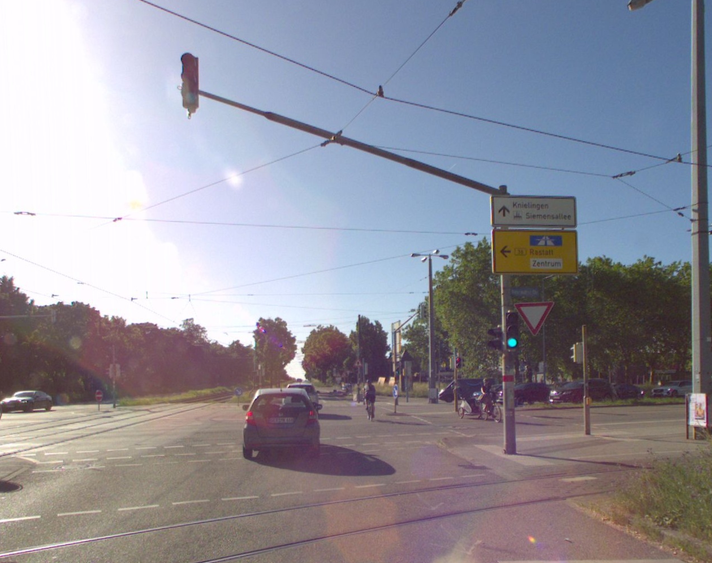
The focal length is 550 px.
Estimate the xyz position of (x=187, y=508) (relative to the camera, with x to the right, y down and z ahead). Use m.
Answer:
(-2.22, 2.92, 6.67)

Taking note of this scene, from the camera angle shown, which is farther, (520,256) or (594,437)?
(594,437)

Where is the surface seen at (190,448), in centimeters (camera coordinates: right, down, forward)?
(-433, 425, 1348)

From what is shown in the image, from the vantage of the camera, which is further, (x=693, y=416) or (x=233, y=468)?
(x=693, y=416)

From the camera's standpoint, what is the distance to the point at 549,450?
1285 centimetres

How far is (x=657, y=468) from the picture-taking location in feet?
22.1

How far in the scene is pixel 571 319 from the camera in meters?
57.3

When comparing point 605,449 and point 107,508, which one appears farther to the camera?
point 605,449

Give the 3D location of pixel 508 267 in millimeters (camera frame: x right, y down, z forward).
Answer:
(3329, -233, 12708)

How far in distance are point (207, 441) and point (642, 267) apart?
68940 millimetres

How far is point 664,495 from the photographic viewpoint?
19.2 ft

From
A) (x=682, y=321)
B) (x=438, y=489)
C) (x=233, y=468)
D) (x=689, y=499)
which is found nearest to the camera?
(x=689, y=499)

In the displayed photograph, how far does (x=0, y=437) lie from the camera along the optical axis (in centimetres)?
1718

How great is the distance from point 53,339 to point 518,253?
6590 centimetres

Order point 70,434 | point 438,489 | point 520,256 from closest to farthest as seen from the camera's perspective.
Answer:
point 438,489 → point 520,256 → point 70,434

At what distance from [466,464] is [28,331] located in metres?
72.7

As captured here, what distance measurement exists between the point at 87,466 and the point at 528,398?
103 feet

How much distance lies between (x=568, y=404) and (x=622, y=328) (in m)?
34.8

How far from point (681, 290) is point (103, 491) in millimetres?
77342

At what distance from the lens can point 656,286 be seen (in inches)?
2747

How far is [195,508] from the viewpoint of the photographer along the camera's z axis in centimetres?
671

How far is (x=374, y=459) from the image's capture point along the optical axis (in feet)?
37.9

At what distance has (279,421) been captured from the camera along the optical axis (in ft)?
35.4
